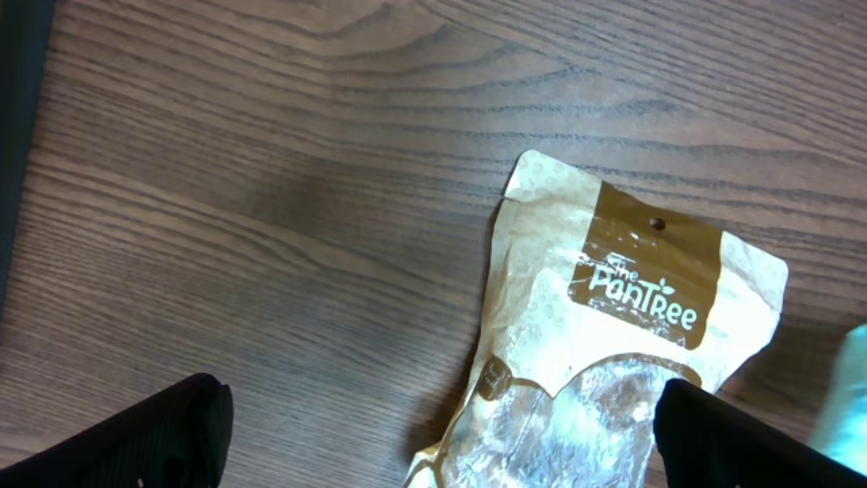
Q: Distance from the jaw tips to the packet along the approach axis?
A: Approximately 108 millimeters.
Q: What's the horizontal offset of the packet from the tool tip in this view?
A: Something like 96 millimeters to the right.
